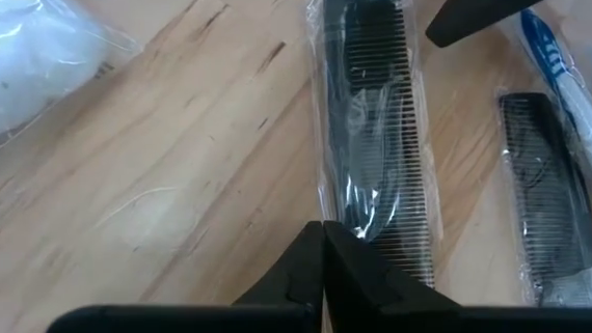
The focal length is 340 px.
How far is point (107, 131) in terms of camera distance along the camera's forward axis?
0.351ft

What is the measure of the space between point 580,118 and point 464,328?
0.135 meters

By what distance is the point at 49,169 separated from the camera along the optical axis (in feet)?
0.331

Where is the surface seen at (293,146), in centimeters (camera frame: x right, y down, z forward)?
(-0.1, -0.7, 11.6)

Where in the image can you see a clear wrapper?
(377,131)

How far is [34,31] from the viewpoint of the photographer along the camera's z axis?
95 millimetres

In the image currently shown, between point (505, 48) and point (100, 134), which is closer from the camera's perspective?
point (100, 134)

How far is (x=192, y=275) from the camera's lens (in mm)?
100

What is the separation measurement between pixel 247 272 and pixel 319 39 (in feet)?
0.284

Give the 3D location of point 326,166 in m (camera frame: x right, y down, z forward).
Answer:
(0.010, 0.000, 0.114)

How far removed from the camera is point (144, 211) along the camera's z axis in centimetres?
10.2

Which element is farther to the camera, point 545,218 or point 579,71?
point 579,71

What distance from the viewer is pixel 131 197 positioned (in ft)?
0.337

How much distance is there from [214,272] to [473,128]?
0.109m

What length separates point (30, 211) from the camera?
9.7cm

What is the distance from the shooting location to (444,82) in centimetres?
13.5

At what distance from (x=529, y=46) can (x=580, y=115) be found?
0.111 feet

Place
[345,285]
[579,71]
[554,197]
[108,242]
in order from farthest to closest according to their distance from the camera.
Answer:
[579,71] → [554,197] → [108,242] → [345,285]
